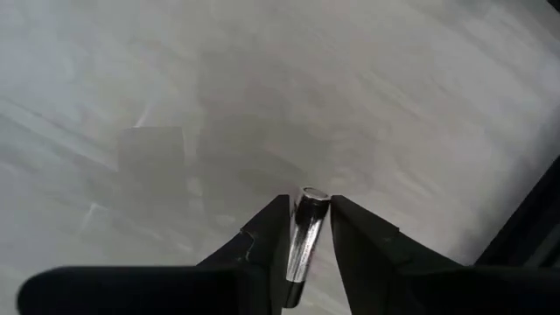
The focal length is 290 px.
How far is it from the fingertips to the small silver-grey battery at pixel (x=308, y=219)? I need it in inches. 0.2 inches.
